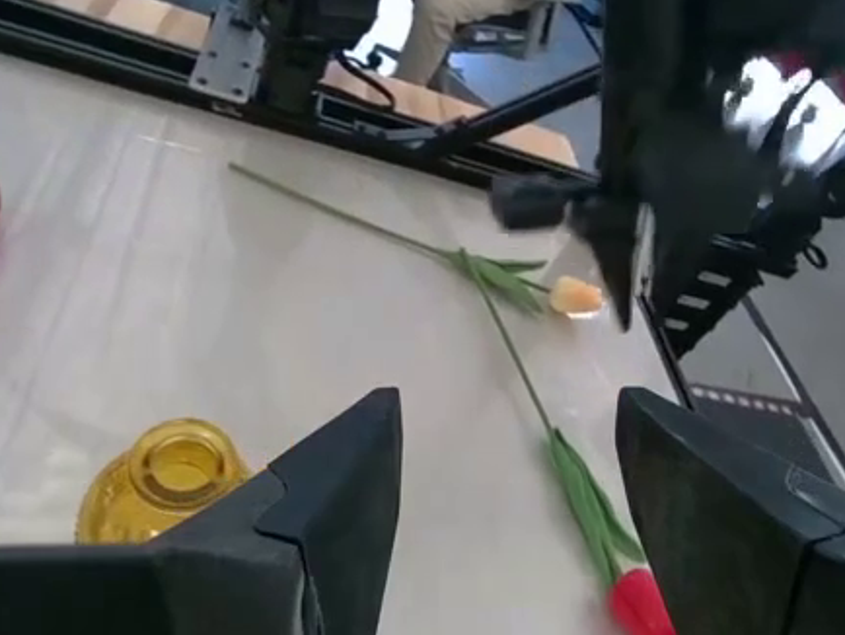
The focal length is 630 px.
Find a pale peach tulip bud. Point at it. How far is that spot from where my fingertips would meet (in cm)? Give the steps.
Where the fingertips would meet: pixel (510, 420), depth ≈ 11.0 cm
Pale peach tulip bud: pixel (573, 298), depth ≈ 56.1 cm
Ahead = object depth - fingertip depth = 56.1 - 11.0 = 45.1 cm
Right of the fingertips ≈ 9.8 cm
Down from the fingertips ≈ -2.9 cm
Straight-line distance = sqrt(ahead^2 + right^2 + down^2) = sqrt(45.1^2 + 9.8^2 + (-2.9)^2) = 46.2 cm
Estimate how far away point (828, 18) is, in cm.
26.6
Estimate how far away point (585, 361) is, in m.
0.543
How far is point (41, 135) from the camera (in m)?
0.469
